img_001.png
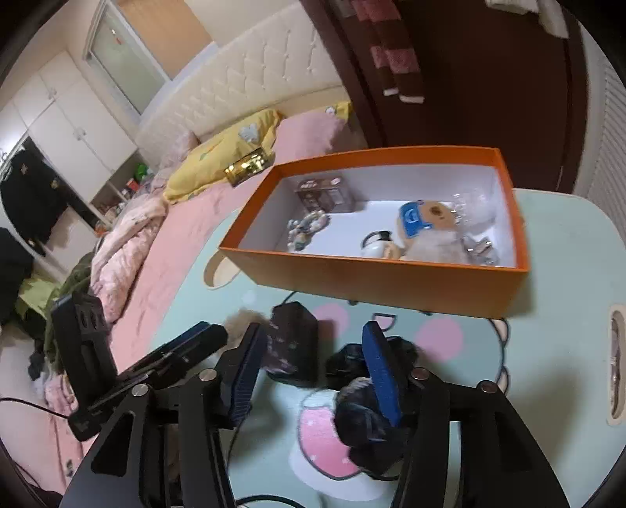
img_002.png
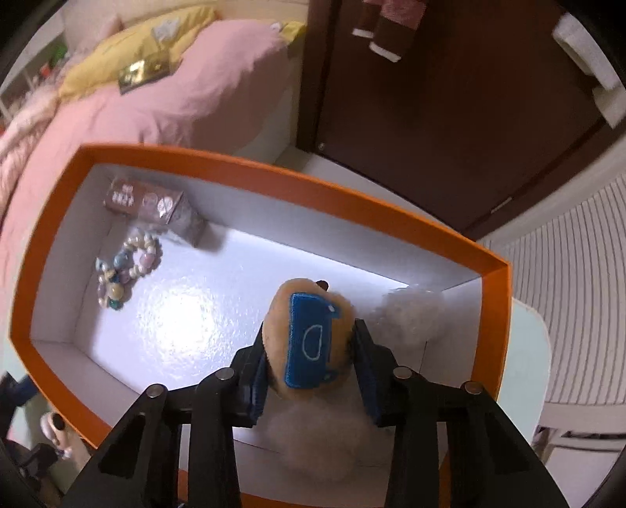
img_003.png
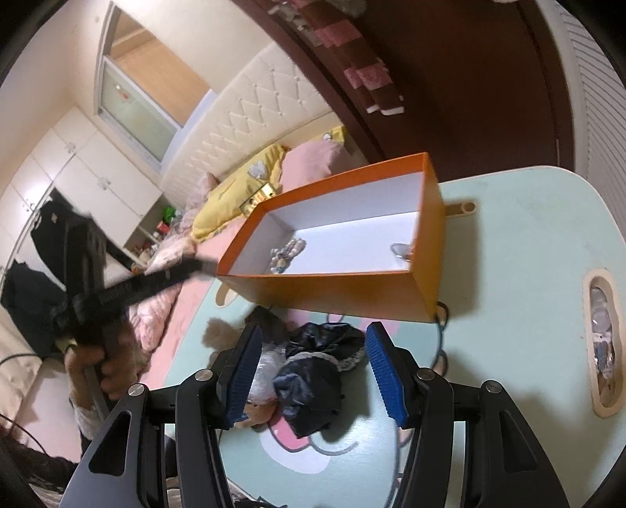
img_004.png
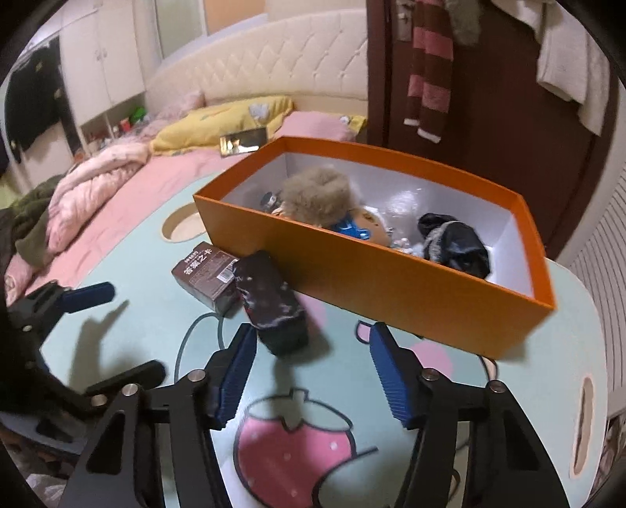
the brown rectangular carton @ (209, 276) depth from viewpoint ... 16.4 cm
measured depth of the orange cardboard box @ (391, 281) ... 12.0 cm
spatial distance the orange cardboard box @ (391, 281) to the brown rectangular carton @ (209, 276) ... 12.4 cm
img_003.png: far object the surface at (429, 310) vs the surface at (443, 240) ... the surface at (443, 240)
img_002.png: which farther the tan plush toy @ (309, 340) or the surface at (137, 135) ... the surface at (137, 135)
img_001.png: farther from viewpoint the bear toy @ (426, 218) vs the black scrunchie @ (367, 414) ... the bear toy
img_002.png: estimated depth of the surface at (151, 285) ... 12.7 cm
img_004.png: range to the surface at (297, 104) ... 79.6 cm
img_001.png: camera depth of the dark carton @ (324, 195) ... 25.2 cm
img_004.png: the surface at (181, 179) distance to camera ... 58.0 cm
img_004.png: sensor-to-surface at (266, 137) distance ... 62.0 cm
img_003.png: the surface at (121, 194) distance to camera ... 157.7 cm
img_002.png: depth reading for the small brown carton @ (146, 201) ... 10.1 cm
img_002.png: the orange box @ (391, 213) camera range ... 8.8 cm
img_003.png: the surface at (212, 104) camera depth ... 86.4 cm
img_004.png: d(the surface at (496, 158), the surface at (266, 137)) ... 69.5 cm
